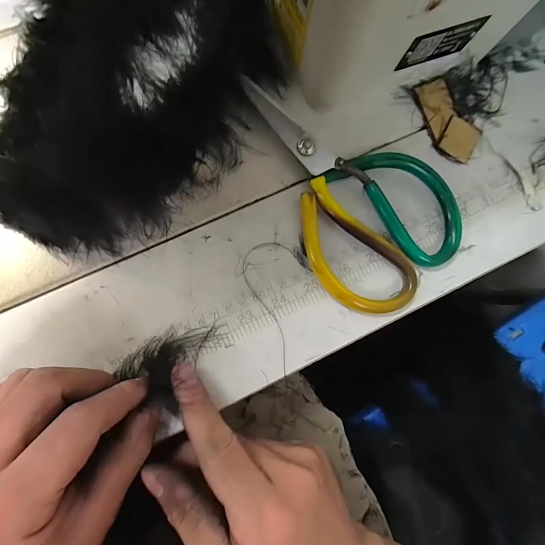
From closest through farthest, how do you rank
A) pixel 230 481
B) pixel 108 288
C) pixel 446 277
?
pixel 230 481 < pixel 108 288 < pixel 446 277

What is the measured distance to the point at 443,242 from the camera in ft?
0.772

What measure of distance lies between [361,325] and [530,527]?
51.0 centimetres

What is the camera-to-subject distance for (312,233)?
222 millimetres

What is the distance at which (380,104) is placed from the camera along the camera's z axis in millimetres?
247

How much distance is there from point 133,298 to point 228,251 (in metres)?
0.070

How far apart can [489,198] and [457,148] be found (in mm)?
45

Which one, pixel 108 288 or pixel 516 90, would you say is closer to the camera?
pixel 108 288

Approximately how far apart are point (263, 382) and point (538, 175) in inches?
10.37

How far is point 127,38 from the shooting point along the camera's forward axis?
226mm

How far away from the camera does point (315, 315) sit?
8.87 inches

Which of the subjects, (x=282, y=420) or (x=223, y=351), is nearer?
(x=223, y=351)

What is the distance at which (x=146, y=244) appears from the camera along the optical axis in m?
0.218

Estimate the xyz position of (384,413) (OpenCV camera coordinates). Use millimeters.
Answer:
(176, 221, 507)

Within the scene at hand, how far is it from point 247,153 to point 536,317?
0.595 meters

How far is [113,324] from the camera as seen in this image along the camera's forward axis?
0.210 m

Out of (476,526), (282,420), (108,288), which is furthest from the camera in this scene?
(476,526)

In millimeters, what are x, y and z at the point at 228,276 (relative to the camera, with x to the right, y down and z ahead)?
(-30, 3, 221)

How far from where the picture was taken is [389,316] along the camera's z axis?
0.747ft

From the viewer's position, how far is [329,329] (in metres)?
0.225

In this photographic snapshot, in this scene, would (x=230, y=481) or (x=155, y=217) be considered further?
(x=155, y=217)

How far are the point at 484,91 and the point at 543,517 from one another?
0.592 meters

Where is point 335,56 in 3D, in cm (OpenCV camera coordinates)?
(4.5, -15.5, 23.3)
